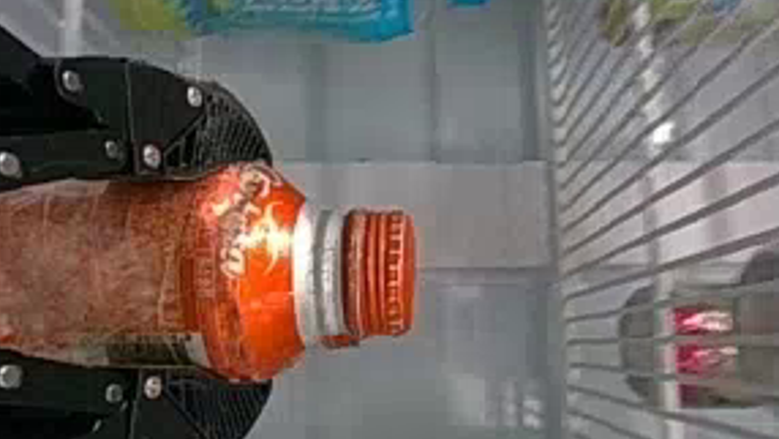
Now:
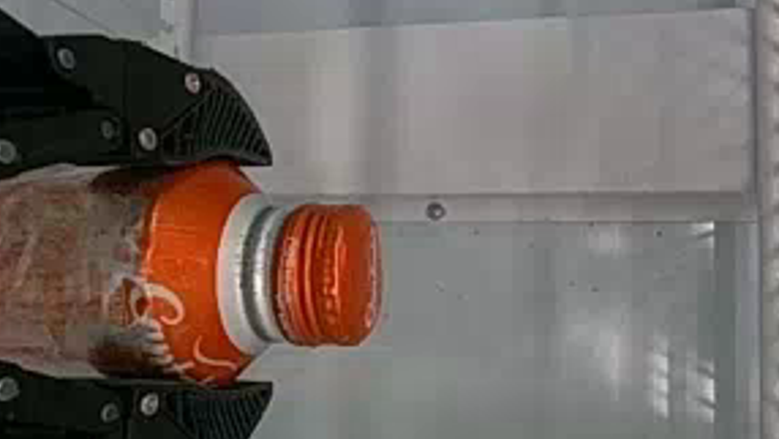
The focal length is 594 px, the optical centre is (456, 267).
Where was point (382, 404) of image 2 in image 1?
[331, 408]
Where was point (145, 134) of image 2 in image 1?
moved
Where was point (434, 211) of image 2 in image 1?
hidden
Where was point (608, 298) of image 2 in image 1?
[474, 331]
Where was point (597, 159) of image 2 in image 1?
[465, 247]
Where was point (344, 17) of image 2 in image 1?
[299, 151]
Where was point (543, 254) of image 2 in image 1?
[433, 305]
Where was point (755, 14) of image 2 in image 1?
[549, 169]
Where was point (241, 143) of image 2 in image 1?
moved
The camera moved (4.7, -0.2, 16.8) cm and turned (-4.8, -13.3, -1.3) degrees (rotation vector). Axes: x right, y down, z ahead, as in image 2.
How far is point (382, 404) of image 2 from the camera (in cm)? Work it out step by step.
Same point in image 1: (331, 408)
Lens distortion: small
Corrected for the turn = (331, 408) rotated by (4.8, 13.3, 1.3) degrees = (469, 352)
Shift in x = 469 - 382 = 87 px
Pixels from centre = 469 - 456 = 13 px
Depth = (focal length · move right - pixels from centre · move ahead) / shift = (594 · 4.7 - 13 · 16.8) / 87 = (2791.8 - 218.4) / 87 = 2573.4 / 87 = 29.6 cm
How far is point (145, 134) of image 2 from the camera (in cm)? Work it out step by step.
Same point in image 1: it moved, so can't triangulate
Depth ≈ 13.1 cm
